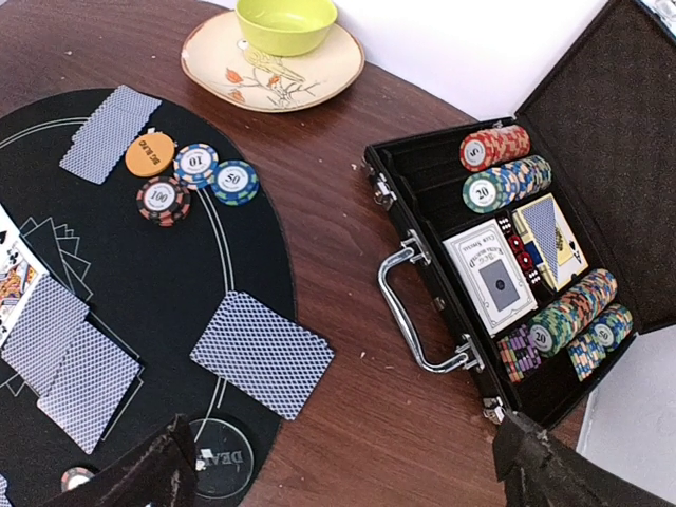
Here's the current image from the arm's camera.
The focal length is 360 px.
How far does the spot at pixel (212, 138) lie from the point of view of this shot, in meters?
It's roughly 0.311 m from the lens.
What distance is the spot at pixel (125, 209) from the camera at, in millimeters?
Around 268 mm.
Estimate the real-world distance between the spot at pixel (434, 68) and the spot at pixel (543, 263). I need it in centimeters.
~25.6 cm
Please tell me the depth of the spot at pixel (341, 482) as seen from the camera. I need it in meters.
Somewhere near 0.228 m.
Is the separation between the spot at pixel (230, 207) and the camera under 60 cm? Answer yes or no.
Yes
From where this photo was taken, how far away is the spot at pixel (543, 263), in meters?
That's 0.311 m.
